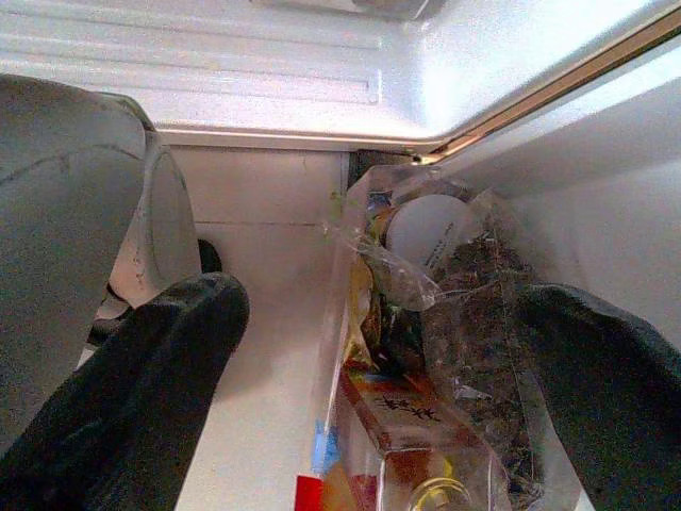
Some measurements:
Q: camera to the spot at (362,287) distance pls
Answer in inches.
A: Estimated at 12 in.
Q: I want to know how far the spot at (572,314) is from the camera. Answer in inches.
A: About 3 in.
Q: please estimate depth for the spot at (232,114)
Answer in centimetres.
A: The spot at (232,114) sits about 40 cm away.
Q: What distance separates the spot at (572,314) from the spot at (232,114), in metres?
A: Close to 0.37 m.
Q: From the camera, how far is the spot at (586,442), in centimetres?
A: I'd say 8 cm.
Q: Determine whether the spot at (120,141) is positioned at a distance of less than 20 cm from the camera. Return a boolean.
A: True
